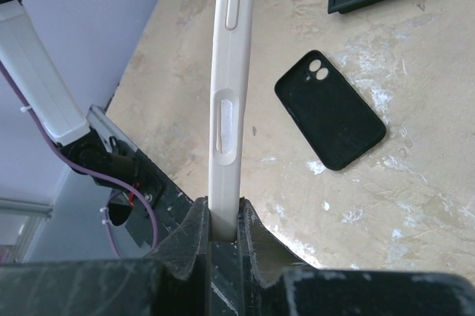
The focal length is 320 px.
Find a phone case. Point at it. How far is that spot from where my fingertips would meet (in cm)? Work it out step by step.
Where the fingertips would meet: at (223, 222), depth ≈ 14.8 cm
Phone case: at (340, 125), depth ≈ 36.4 cm
Forward = object depth − fingertip depth = 36.4 − 14.8 = 21.6 cm
Right of the fingertips ≈ 13.0 cm
Down from the fingertips ≈ -7.1 cm
Straight-line distance = √(forward² + right² + down²) = √(21.6² + 13.0² + (-7.1)²) = 26.2 cm
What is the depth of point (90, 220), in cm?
68.4
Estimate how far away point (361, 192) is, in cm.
33.6
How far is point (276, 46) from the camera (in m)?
0.455
